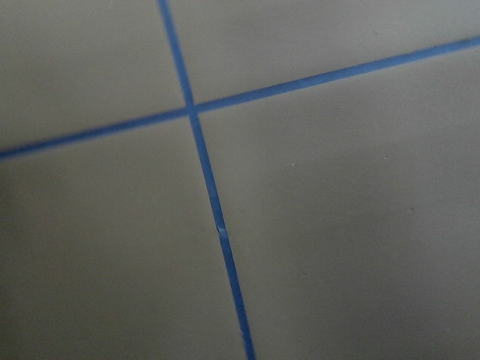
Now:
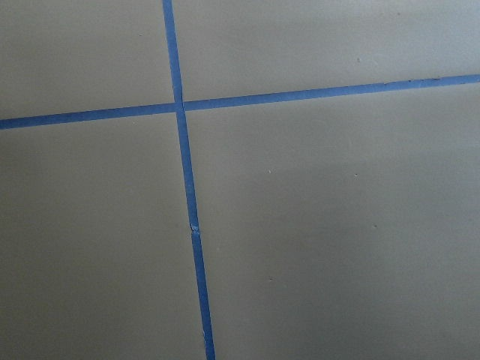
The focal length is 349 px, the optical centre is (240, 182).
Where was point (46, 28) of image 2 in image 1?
[49, 48]
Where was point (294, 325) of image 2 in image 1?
[334, 317]
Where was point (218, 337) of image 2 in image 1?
[258, 335]
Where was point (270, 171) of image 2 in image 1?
[292, 164]
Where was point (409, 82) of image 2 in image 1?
[435, 48]
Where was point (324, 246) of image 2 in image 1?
[357, 235]
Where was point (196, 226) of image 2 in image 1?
[223, 228]
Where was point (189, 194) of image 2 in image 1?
[212, 198]
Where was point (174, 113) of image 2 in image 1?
[187, 118]
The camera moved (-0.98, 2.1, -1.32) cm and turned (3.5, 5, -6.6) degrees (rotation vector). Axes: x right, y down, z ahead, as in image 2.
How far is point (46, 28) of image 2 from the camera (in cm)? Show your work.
Same point in image 1: (49, 48)
Lens distortion: small
With the camera's turn undone = (49, 48) rotated by (-3.5, -5, 6.6) degrees = (29, 43)
Parallax in x = 29 - 46 = -17 px
Pixels from centre = 29 - 240 = -211 px
Depth = (focal length * move right - pixels from centre * move ahead) / parallax = (349 * (-0.98) - (-211) * (-1.32)) / (-17) = (-342.02 - 278.52) / (-17) = -620.54 / (-17) = 36.5 cm
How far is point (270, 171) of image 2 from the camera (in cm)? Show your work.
Same point in image 1: (292, 164)
Lens distortion: small
With the camera's turn undone = (292, 164) rotated by (-3.5, -5, 6.6) degrees = (262, 190)
Parallax in y = 190 - 171 = 19 px
Pixels from centre = 190 - 182 = 8 px
Depth = (focal length * move down - pixels from centre * move ahead) / parallax = (349 * 2.1 - 8 * (-1.32)) / 19 = (732.9 - (-10.56)) / 19 = 743.46 / 19 = 39.1 cm
